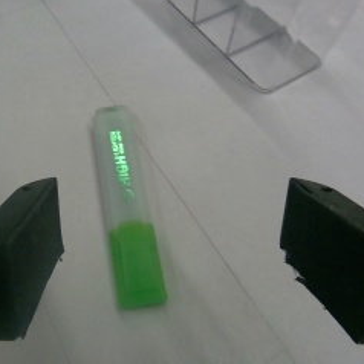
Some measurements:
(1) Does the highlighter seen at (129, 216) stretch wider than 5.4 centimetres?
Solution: No
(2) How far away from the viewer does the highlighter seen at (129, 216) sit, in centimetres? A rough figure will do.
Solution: 18 centimetres
